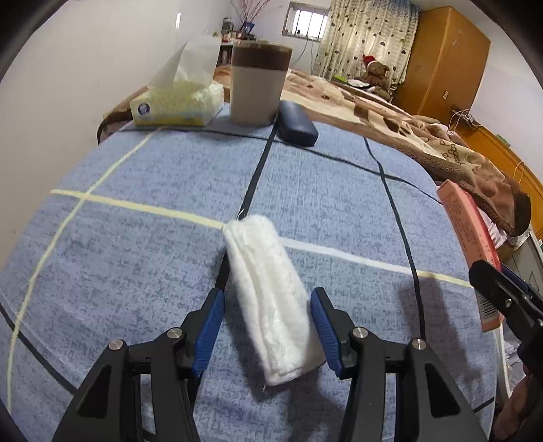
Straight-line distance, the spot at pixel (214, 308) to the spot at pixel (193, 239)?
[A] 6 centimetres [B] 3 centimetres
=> [A] 6 centimetres
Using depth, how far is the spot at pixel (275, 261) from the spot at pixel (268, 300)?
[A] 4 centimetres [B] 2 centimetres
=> [B] 2 centimetres
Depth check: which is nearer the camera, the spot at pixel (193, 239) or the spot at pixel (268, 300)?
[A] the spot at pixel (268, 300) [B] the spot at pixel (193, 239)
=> [A] the spot at pixel (268, 300)
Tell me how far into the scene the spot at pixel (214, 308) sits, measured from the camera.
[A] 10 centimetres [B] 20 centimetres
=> [A] 10 centimetres
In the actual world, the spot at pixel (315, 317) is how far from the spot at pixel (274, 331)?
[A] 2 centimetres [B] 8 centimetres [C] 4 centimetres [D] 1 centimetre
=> [A] 2 centimetres
